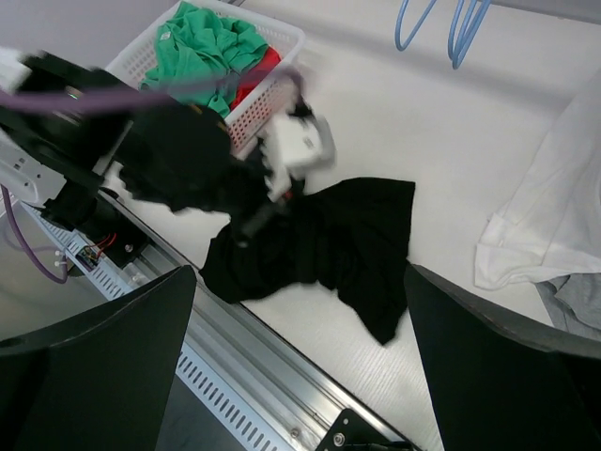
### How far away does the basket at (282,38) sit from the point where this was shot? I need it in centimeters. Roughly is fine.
The depth is 64 cm.

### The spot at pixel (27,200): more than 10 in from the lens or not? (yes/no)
yes

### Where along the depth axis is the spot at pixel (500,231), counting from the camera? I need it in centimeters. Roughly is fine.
Its depth is about 49 cm.

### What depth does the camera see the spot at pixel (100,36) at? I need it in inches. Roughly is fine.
About 30 in from the camera.

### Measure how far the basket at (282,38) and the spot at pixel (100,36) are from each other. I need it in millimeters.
Close to 418 mm.

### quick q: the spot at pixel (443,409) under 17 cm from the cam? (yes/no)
yes

